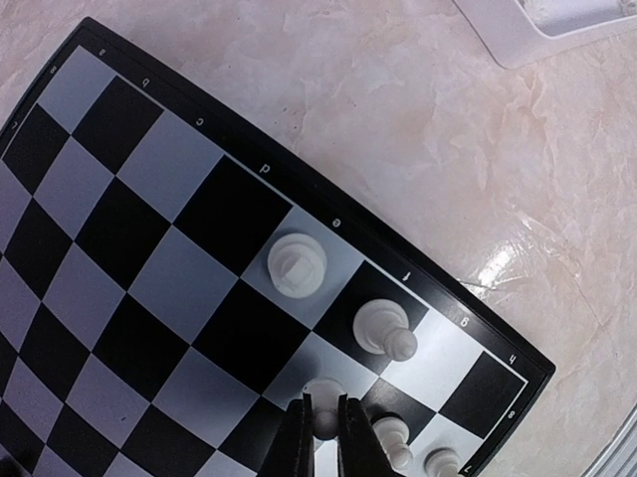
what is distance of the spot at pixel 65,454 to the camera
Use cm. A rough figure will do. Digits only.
11
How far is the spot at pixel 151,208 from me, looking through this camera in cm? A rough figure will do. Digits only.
12
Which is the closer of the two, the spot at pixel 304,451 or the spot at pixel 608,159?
spot at pixel 304,451
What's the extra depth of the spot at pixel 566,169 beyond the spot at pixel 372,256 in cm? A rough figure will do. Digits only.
3
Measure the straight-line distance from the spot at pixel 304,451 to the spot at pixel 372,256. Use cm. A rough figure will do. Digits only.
7
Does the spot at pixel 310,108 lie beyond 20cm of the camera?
No
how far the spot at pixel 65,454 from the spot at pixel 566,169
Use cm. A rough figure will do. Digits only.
29
